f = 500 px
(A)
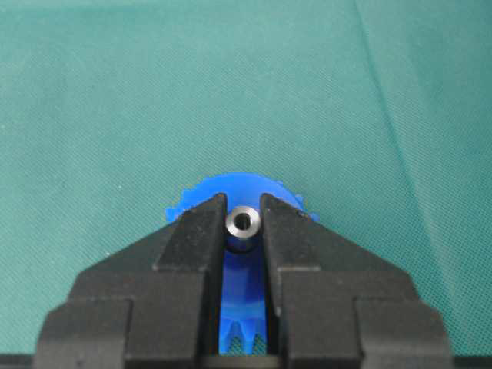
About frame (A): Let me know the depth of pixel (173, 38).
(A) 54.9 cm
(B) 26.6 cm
B
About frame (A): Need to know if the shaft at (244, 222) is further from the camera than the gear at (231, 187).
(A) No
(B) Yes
A
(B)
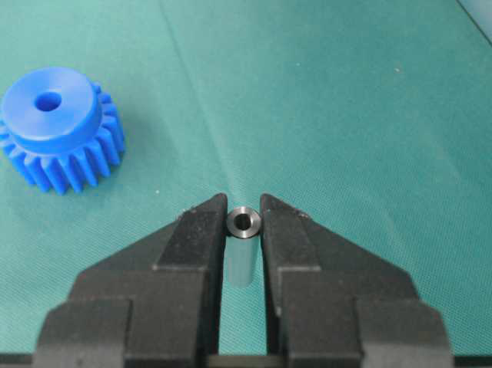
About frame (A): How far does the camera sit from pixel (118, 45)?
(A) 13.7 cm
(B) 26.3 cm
B
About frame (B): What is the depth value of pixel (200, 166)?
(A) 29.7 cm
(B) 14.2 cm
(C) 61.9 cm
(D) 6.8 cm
A
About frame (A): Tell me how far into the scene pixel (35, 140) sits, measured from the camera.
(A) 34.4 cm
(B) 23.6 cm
B
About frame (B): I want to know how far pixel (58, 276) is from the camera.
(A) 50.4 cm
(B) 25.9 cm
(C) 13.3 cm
B
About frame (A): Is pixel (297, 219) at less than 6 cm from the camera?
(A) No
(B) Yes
A
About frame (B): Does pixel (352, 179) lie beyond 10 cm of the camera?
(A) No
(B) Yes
B
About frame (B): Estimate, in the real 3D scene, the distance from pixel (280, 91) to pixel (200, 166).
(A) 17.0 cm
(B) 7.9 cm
B
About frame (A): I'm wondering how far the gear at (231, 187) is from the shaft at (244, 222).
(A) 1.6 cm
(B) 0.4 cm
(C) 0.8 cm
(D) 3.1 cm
D
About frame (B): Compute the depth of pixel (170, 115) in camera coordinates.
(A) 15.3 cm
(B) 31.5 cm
B
